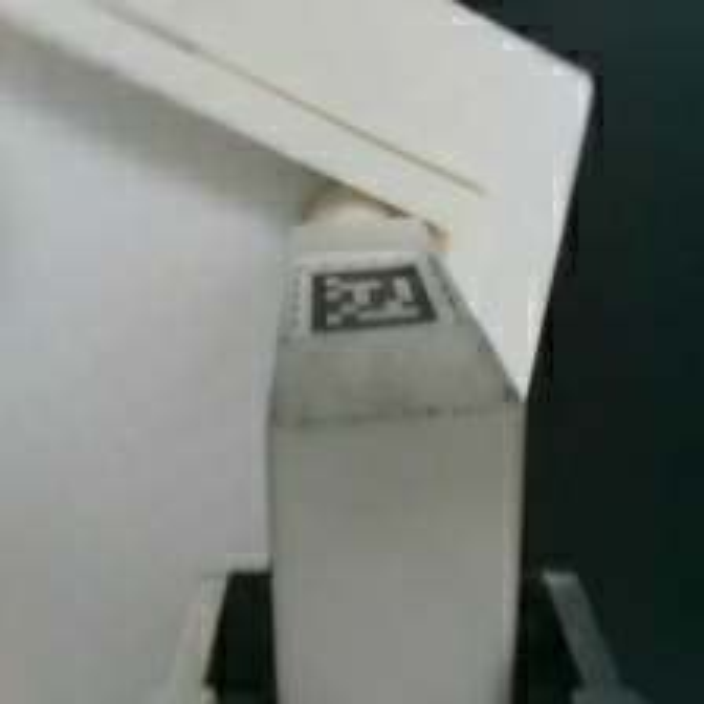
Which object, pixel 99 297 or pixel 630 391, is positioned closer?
pixel 99 297

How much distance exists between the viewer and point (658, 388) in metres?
0.164

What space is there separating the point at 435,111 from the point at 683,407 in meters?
0.112

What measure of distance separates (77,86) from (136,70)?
3.5 centimetres

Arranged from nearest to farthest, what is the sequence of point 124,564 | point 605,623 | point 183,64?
point 183,64
point 124,564
point 605,623

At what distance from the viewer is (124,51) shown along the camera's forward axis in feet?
0.351

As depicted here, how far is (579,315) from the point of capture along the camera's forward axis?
0.157 m

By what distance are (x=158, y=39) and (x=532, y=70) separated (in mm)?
84

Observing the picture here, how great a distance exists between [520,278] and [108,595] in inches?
5.31

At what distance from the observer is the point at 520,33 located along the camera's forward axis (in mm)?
141

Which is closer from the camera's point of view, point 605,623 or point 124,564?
point 124,564

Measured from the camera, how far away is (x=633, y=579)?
0.176 m

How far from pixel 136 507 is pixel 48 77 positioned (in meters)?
0.072

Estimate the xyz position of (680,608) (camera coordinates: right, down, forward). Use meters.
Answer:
(0.117, 0.053, 0.180)

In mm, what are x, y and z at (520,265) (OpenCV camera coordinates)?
(40, -11, 123)

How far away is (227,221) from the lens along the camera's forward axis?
14.0 cm

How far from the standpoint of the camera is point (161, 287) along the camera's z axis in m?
0.142

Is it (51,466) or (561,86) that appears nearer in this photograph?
(561,86)

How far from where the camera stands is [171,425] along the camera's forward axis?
0.149m

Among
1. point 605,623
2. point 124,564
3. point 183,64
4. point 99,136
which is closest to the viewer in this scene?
point 183,64

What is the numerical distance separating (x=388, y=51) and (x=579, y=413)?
9.7 centimetres

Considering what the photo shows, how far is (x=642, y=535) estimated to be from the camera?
0.569ft

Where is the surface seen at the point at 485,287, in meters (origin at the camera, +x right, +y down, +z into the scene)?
(0.032, -0.008, 0.123)
